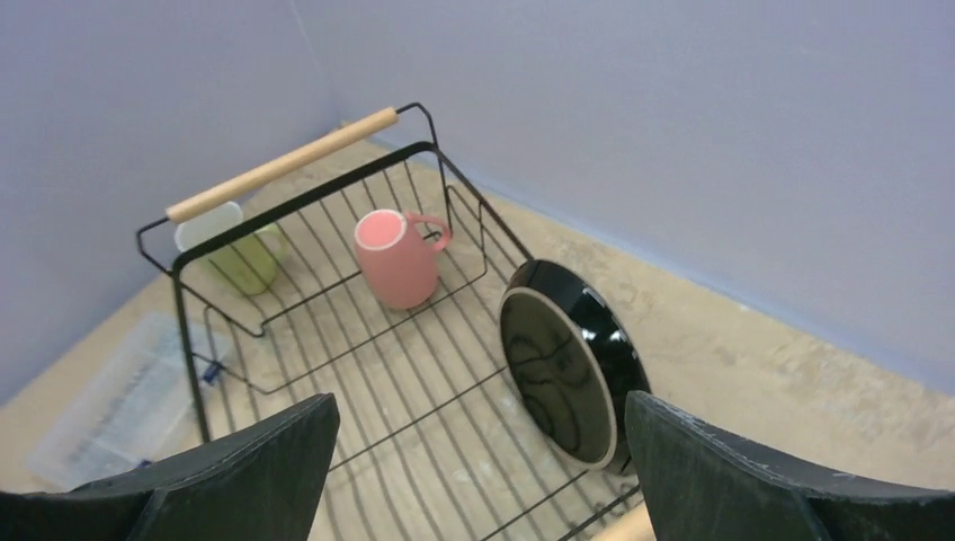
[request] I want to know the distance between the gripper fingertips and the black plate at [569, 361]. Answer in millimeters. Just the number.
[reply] 247
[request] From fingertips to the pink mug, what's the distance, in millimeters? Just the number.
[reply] 387
